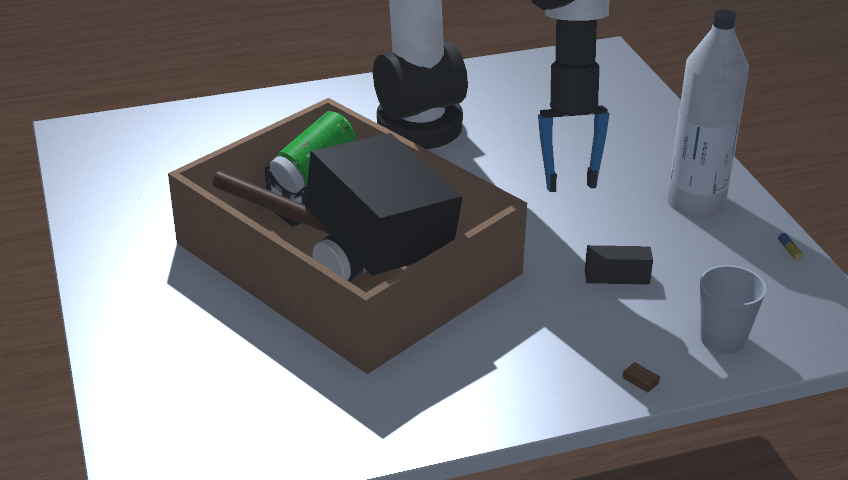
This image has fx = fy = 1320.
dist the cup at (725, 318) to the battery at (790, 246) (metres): 0.27
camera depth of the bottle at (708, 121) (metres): 1.87
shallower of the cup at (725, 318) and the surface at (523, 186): cup at (725, 318)
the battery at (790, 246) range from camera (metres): 1.88
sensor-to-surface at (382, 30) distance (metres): 4.16
